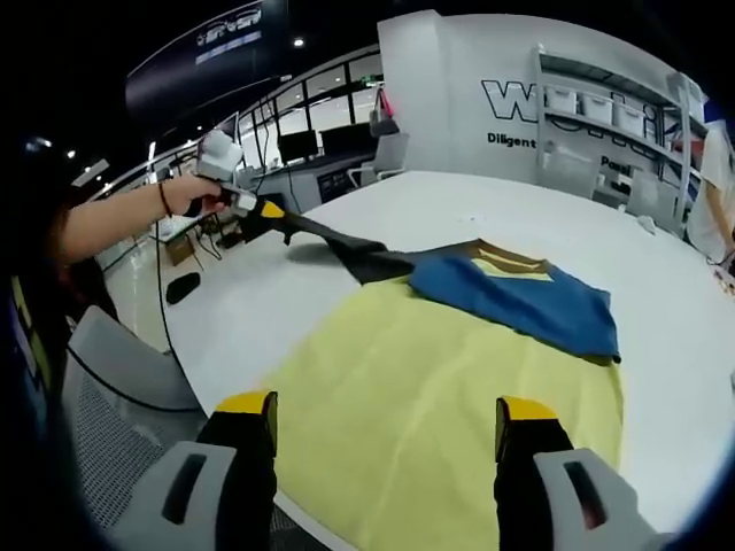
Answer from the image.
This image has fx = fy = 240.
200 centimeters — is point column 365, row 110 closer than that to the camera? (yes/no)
No.
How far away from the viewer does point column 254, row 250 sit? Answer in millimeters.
~517 millimeters.
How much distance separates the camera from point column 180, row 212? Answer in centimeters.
~26.4 centimeters.
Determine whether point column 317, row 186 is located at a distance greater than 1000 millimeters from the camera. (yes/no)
Yes.
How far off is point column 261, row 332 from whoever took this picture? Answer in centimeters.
~28.8 centimeters.
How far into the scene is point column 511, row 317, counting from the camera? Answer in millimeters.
~252 millimeters.
